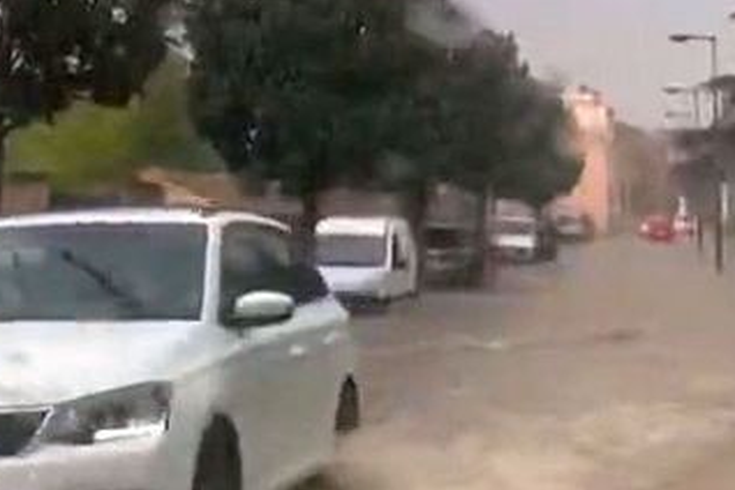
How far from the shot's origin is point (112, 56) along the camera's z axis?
2264cm

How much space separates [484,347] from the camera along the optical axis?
27.0 metres

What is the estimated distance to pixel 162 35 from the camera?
2312 cm

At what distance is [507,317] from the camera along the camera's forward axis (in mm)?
34289

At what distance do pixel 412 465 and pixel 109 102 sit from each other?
9406mm

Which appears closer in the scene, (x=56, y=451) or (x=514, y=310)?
(x=56, y=451)

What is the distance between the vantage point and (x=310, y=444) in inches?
482

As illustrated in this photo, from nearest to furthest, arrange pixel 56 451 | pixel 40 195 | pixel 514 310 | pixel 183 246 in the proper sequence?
pixel 56 451, pixel 183 246, pixel 40 195, pixel 514 310

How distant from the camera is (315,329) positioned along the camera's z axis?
40.8ft

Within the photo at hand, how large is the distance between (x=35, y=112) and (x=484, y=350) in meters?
5.76

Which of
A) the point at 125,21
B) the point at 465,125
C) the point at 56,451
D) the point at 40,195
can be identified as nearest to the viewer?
the point at 56,451

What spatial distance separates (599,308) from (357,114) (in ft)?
18.3

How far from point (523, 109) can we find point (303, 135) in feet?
29.4

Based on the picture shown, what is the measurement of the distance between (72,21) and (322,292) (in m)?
9.42

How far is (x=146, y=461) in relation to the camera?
9599 mm

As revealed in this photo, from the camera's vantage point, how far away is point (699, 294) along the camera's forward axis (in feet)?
140

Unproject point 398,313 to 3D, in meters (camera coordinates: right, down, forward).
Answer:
(0.41, 0.89, 35.83)

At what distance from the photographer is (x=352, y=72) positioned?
39.1m

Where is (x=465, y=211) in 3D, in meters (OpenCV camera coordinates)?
(1.91, -0.65, 53.38)

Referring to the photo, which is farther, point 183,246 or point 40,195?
point 40,195

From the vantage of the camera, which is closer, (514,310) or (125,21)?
(125,21)

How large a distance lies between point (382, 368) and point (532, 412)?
4.94 m

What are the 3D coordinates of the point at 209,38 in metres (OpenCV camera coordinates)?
(-2.05, -2.68, 35.42)
